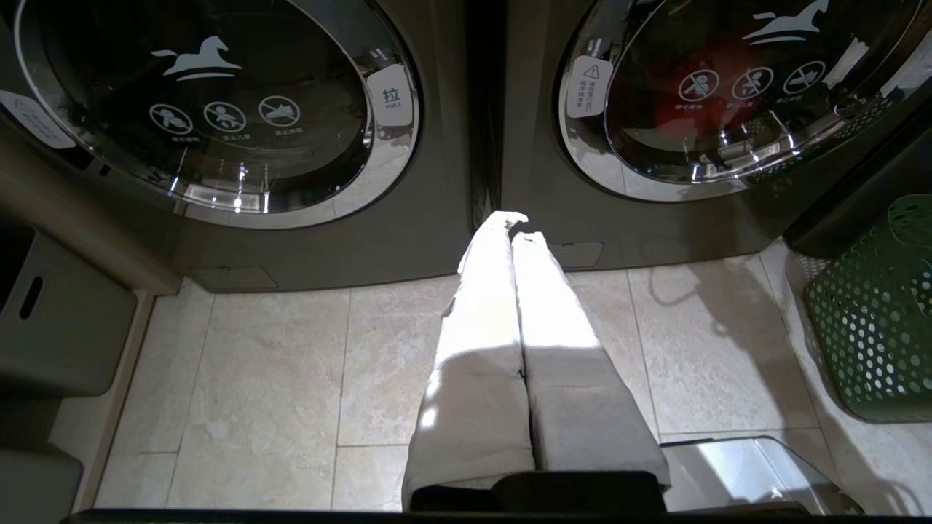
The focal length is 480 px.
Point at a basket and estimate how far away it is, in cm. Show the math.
Location: (874, 342)
Endpoints: (866, 231), (866, 420)
Apparent size = 420 - 231 = 189 px
Real size ~ 38.4 cm
Depth = focal length * real size / apparent size = 480 * 38.4 / 189 = 97.5 cm
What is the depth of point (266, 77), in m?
0.619
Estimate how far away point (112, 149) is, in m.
0.693
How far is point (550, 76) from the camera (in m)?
0.644
